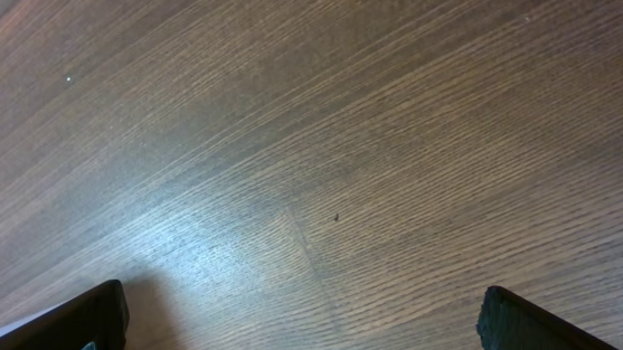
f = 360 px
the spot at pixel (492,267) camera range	8.5 inches.
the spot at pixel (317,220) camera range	9.8 inches.
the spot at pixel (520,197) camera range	8.3 inches.
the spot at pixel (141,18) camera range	11.1 inches.
